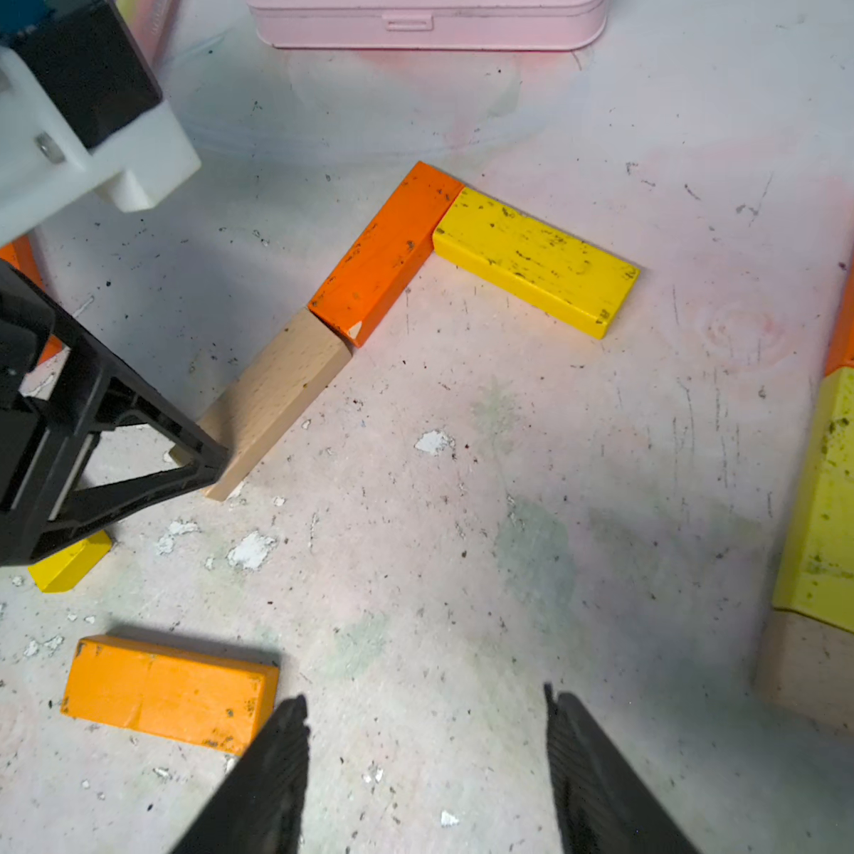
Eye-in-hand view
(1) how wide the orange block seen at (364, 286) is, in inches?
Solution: Around 1.2 inches.
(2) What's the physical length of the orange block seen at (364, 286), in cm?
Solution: Around 9.0 centimetres.
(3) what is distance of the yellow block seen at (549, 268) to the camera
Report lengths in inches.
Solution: Around 8.3 inches.
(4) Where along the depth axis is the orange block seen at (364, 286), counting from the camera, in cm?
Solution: Around 22.5 centimetres.
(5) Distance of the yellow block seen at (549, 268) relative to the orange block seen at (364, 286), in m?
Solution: Around 0.084 metres.
